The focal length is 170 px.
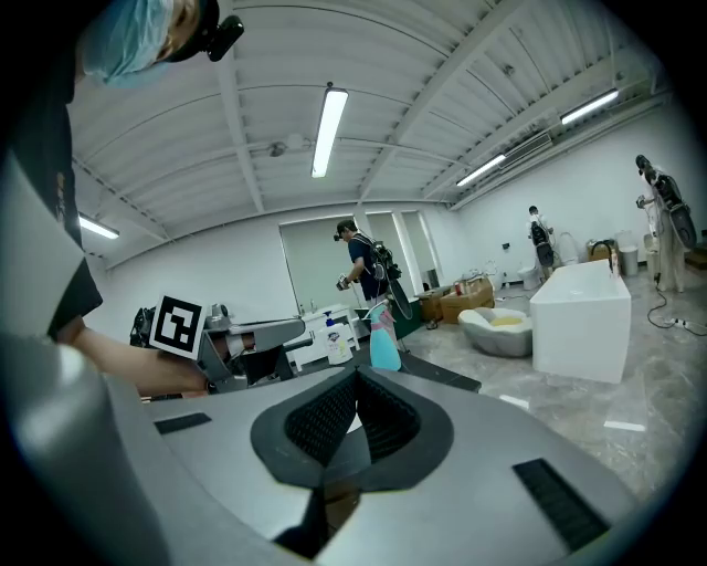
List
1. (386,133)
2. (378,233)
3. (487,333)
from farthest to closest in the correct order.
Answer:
(378,233) → (386,133) → (487,333)

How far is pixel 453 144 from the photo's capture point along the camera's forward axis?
2.139m

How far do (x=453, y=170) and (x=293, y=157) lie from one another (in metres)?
3.083

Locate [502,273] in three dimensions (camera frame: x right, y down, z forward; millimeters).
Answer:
(3822, -253, 3549)

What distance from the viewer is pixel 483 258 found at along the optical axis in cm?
394.4

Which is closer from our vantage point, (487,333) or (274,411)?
(274,411)

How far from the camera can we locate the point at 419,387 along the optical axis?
81 millimetres

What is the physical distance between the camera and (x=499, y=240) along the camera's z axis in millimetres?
3396

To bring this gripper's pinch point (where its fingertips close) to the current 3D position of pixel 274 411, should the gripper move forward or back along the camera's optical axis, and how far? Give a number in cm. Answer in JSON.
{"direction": "back", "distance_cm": 3.8}

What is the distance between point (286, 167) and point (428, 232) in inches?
139.03

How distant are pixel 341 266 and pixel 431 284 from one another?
244.9 centimetres

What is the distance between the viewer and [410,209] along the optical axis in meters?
3.918

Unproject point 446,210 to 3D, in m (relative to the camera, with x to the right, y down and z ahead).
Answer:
(2.658, -2.128, 4.315)

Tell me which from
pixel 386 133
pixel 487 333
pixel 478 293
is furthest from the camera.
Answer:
pixel 478 293

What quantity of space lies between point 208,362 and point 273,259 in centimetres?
295.7

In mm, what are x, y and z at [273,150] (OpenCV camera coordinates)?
(-825, -1324, 1310)

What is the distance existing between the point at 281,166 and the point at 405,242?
115.81 inches

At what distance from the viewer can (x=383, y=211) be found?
3.664 metres

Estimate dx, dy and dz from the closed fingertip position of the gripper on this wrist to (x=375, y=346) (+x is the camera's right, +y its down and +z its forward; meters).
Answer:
(0.061, 0.125, 0.345)

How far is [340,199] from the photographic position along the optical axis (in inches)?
120.20

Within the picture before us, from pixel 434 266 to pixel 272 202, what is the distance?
3985mm

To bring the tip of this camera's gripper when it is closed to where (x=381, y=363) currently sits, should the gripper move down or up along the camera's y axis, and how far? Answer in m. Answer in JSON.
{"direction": "down", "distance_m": 0.169}

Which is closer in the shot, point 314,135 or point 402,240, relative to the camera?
point 314,135

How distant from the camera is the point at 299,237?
9.874 feet

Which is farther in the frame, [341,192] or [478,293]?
[341,192]

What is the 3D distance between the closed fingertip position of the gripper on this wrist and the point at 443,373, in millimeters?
383

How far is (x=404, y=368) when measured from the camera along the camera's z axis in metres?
0.449
